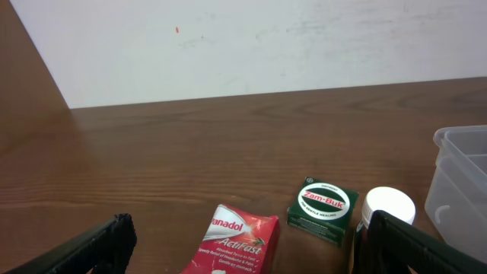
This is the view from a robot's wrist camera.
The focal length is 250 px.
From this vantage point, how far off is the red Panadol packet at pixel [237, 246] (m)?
roughly 0.229 meters
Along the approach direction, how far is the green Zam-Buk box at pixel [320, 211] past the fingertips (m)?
roughly 0.132 meters
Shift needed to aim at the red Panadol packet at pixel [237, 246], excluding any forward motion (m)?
left: 0.005 meters and down: 0.120 meters
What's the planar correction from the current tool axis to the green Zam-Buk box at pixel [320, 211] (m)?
right: 0.083 meters and down: 0.116 meters
